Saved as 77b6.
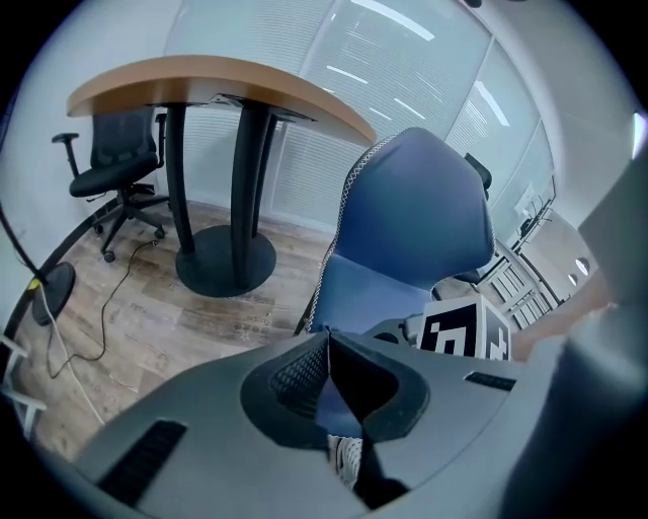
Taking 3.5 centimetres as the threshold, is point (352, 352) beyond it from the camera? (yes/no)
Yes.
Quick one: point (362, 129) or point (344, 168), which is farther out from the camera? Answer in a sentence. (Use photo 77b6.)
I'd go with point (344, 168).
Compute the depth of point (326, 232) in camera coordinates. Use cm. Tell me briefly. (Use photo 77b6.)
130.2 centimetres from the camera.
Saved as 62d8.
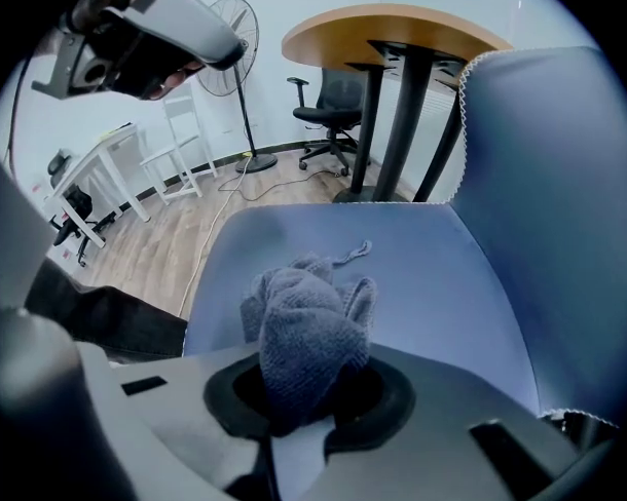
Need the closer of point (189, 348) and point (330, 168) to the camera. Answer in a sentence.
That's point (189, 348).
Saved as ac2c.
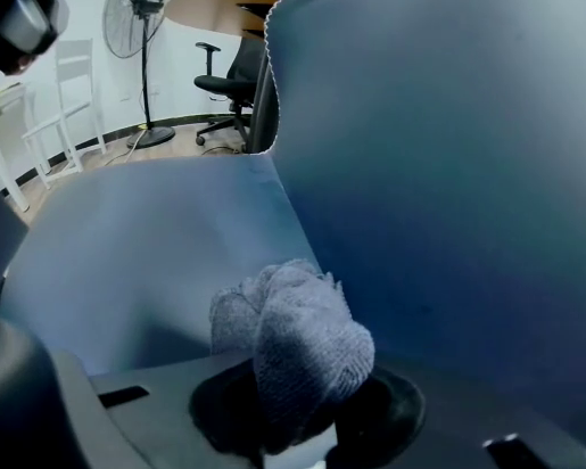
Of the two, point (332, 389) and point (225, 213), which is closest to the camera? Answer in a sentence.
Pretty sure it's point (332, 389).
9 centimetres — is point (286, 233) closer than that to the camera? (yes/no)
No.
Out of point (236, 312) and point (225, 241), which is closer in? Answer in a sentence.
Point (236, 312) is closer to the camera.
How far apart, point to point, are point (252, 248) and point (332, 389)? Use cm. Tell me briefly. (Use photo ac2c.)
Straight line: 12.5 centimetres.
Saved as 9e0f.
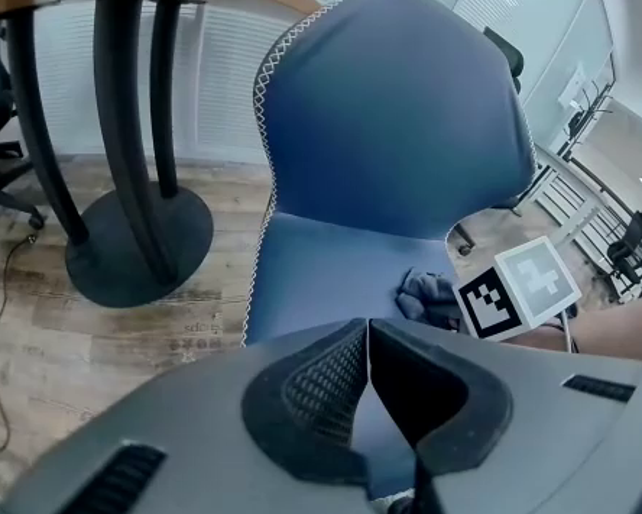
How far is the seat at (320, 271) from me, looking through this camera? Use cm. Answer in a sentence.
I'd estimate 32.3 centimetres.
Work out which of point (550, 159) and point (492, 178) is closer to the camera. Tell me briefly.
Closer: point (492, 178)
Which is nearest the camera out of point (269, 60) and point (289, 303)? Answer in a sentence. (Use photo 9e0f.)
That's point (269, 60).
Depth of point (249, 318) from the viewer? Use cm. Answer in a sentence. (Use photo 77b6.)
I'd say 59.4 centimetres.
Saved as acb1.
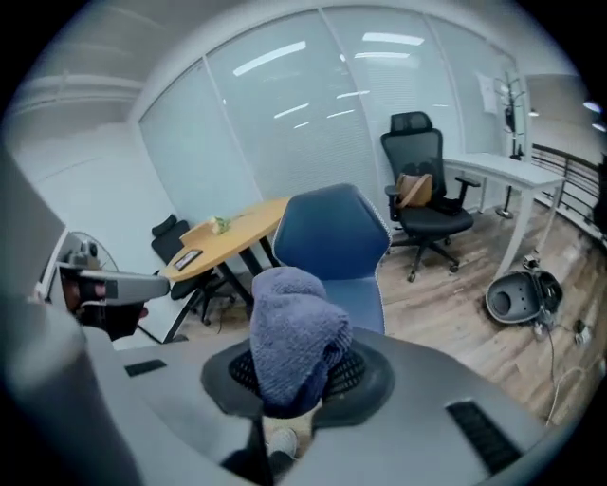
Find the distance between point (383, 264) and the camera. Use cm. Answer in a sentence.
It's roughly 113.5 centimetres from the lens.
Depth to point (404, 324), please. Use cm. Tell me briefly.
Close to 69.4 centimetres.
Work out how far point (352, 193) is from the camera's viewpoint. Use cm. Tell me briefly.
About 46.7 centimetres.
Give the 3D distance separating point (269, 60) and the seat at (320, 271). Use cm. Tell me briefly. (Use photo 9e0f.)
~26.7 centimetres
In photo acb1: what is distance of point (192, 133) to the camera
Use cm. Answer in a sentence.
Point (192, 133) sits about 92.3 centimetres away.
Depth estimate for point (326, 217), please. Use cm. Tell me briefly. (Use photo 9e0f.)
Roughly 36.4 centimetres from the viewpoint.
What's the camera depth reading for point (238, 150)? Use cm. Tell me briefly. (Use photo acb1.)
Looks like 103.6 centimetres.
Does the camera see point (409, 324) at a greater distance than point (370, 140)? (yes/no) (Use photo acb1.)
No.
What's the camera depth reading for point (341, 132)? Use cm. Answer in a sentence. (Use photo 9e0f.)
It's about 23.9 centimetres away.
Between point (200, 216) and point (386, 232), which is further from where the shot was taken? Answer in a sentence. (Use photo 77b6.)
Point (200, 216) is further away.
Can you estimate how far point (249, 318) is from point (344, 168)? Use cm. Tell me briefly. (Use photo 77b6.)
Straight line: 108.3 centimetres.
